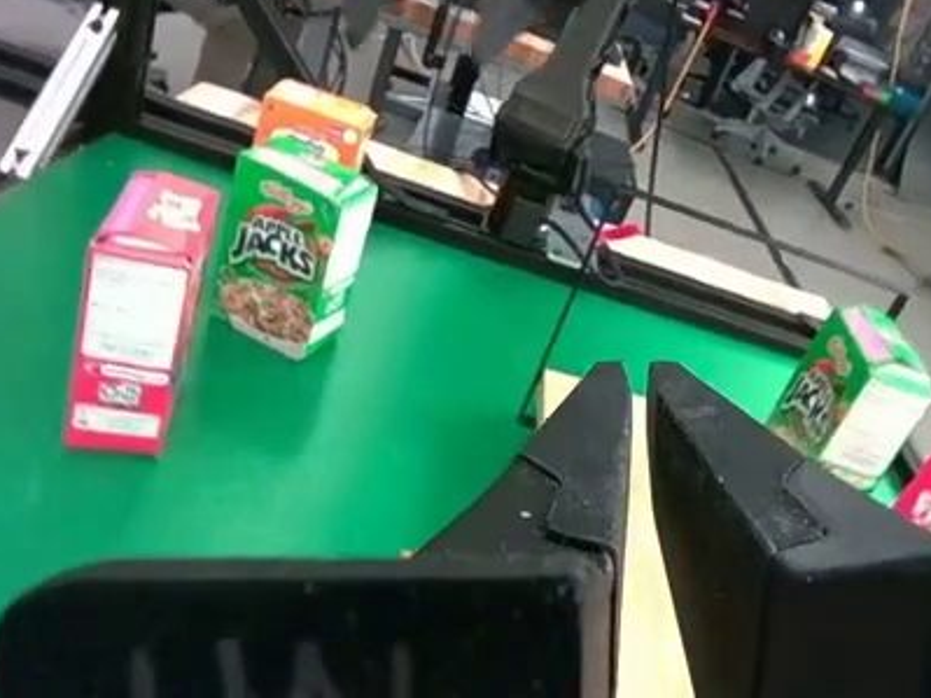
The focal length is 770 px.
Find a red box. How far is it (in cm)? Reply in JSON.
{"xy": [150, 243], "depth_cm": 32.7}
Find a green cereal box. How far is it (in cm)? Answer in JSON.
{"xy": [859, 393], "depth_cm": 39.4}
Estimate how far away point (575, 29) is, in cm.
64.1
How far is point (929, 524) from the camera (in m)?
0.34
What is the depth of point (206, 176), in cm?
64.3
